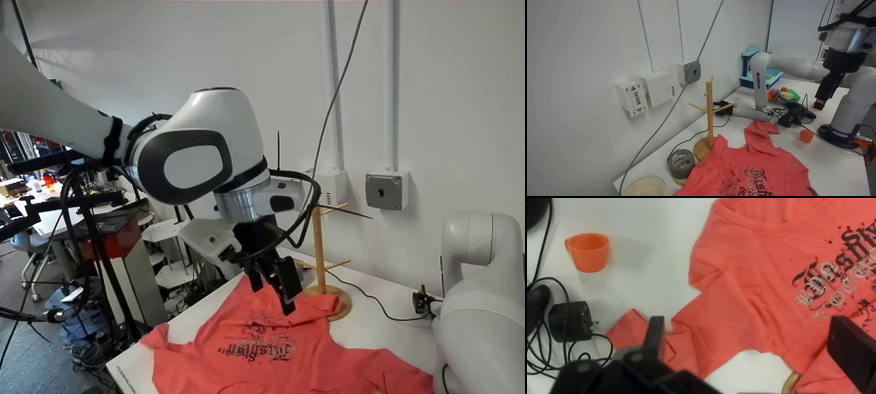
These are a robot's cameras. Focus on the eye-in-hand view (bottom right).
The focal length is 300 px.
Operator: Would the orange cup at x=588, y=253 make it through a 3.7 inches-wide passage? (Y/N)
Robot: Y.
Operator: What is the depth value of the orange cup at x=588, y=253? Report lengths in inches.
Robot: Approx. 16.3 inches.
